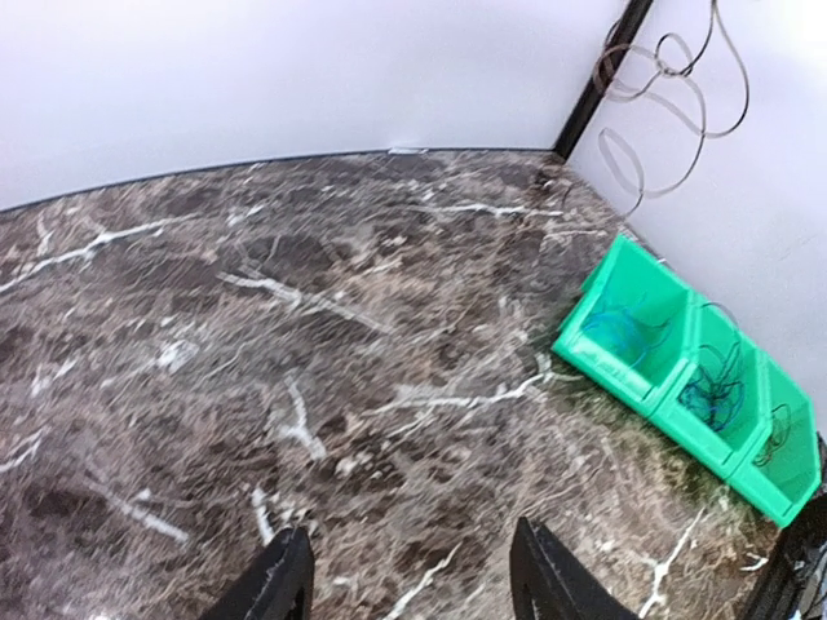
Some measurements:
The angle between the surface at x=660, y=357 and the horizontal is 88°.
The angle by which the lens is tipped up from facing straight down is 44°.
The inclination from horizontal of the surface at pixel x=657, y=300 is 81°.
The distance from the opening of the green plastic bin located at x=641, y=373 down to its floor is 0.07m.
